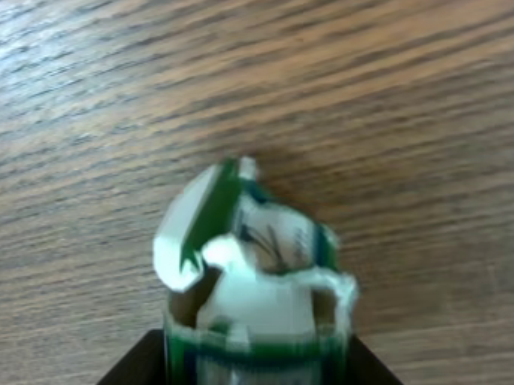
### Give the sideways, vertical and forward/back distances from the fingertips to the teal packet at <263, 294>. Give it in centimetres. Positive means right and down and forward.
[+0.2, -2.5, -1.3]

